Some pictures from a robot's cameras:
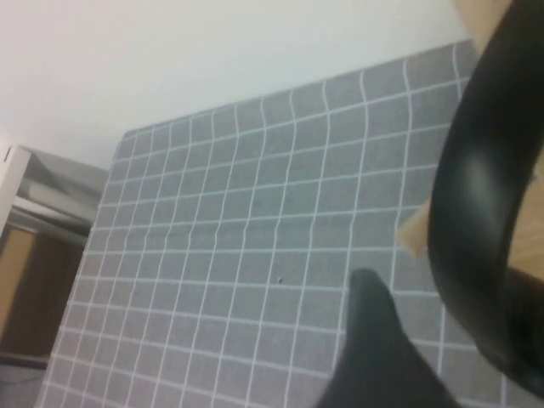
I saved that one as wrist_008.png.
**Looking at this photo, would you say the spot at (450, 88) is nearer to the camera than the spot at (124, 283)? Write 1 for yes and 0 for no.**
1

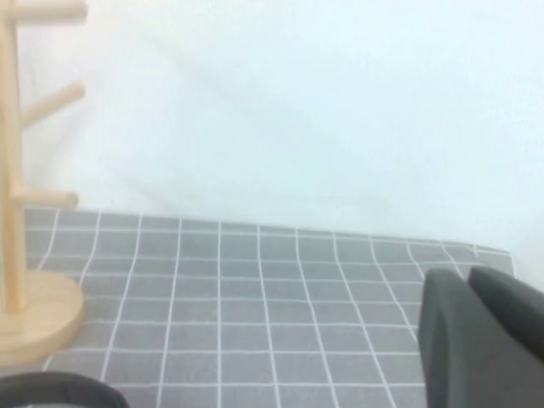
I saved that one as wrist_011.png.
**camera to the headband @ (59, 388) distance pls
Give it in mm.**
367

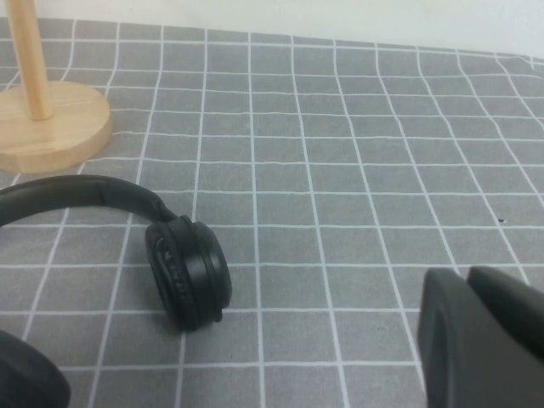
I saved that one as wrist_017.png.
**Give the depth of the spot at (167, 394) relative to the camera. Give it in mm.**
271

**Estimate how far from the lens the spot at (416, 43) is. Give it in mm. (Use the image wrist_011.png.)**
528

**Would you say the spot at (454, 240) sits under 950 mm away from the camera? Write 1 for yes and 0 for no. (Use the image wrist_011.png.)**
1

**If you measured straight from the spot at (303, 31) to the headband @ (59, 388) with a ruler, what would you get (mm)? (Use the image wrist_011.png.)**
389

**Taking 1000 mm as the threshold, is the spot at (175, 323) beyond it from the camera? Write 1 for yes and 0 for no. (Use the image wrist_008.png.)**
0

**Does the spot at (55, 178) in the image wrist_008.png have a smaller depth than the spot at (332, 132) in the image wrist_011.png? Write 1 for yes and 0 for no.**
0

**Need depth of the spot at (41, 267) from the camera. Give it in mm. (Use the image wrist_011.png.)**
515

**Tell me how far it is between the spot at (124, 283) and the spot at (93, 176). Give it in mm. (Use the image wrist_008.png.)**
460

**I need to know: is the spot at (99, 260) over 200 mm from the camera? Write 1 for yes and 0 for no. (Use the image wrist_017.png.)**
1

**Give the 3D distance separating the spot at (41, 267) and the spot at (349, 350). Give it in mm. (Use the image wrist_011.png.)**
310

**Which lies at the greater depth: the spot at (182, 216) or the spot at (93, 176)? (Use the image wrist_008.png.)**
spot at (93, 176)

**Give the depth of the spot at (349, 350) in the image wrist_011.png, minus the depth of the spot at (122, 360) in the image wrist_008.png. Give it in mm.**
-203

